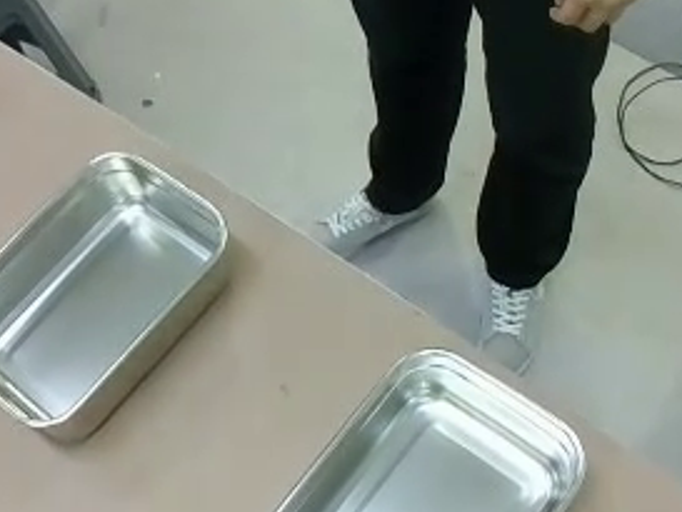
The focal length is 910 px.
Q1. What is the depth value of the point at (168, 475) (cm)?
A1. Estimated at 55.1 cm.

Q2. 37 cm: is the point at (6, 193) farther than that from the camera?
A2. Yes.

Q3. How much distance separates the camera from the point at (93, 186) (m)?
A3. About 0.620 m.

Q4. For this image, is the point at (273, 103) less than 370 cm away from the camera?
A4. Yes.

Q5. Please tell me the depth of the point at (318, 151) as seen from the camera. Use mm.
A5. Estimated at 1812 mm.

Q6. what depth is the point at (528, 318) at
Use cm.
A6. I'd say 152.2 cm.

